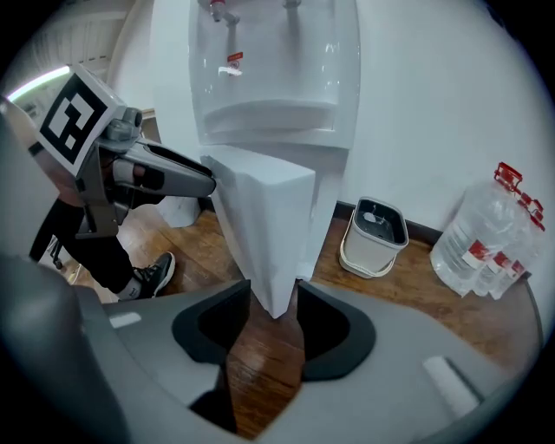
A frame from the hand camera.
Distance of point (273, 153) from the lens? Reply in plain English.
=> In this image, the depth of point (273, 153) is roughly 19.4 centimeters.
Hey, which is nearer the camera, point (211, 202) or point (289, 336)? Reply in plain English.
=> From the camera's viewpoint, the closer of point (211, 202) and point (289, 336) is point (289, 336).
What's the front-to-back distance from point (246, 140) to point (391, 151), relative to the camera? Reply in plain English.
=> Behind point (246, 140), at a greater camera distance, sits point (391, 151), by 15.7 centimeters.
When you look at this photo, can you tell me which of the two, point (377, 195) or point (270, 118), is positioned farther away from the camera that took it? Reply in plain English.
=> From the camera's viewpoint, the farther of point (377, 195) and point (270, 118) is point (377, 195).
